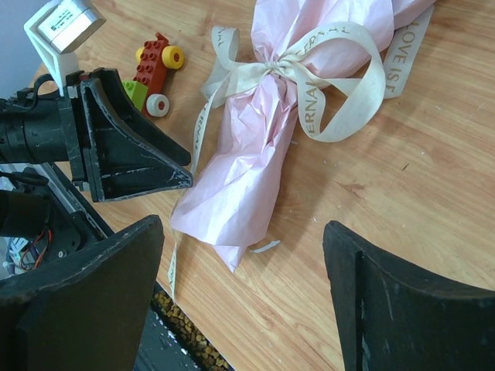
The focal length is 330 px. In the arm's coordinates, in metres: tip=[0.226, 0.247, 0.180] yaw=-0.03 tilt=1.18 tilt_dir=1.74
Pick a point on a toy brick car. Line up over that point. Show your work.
Toy brick car: at (155, 66)
Where the gripper would land: (332, 246)
Offset right in the image ≈ -0.198 m
Offset up in the image ≈ 0.223 m
Image right, in the arm's axes = (cos(yaw), sin(yaw)) = (cos(-0.03), sin(-0.03)) = (1.000, -0.030)
Image up, in the arm's axes = (-sin(yaw), cos(yaw)) = (0.030, 1.000)
Move = offset right × image right + offset up × image up = -0.198 × (1.000, -0.030) + 0.223 × (0.030, 1.000) = (-0.191, 0.229) m
Goal = tip + move = (0.226, 0.247) + (-0.191, 0.229) = (0.035, 0.476) m
Length of the move = √((-0.191)² + 0.229²) = 0.298 m
Lined up to begin with (within 0.02 m)? 0.298 ≥ 0.02, so no
